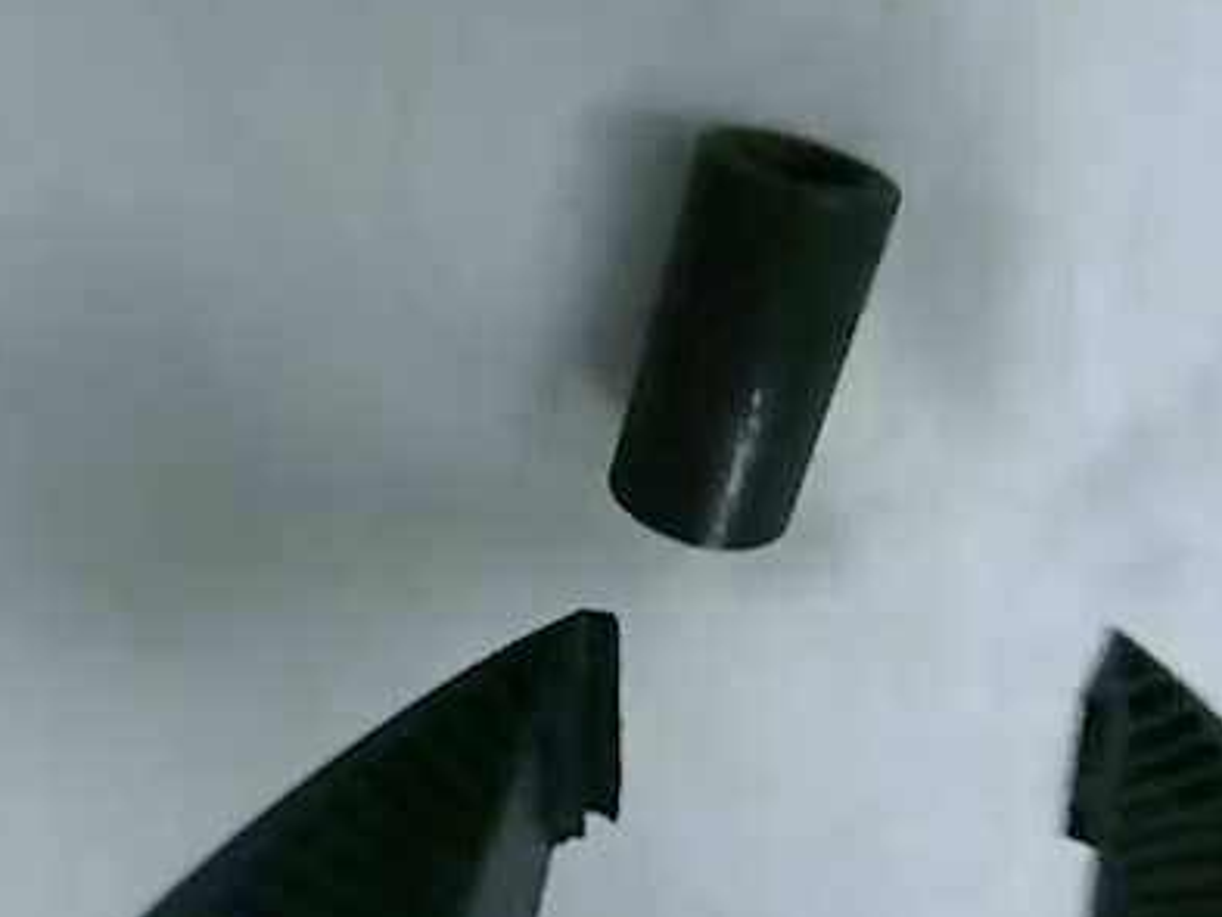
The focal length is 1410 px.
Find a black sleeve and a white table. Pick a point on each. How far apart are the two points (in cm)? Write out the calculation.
Black sleeve: pixel (754, 337), depth ≈ 13.4 cm
White table: pixel (63, 91), depth ≈ 14.2 cm
Gap across the image ≈ 7.3 cm
Depth gap = 14.2 - 13.4 = 0.8 cm
Distance = sqrt(gap across the image^2 + depth gap^2) = sqrt(7.3^2 + 0.8^2) = 7.3 cm
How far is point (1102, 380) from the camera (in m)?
0.150
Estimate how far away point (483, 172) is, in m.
0.144
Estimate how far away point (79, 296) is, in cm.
15.3
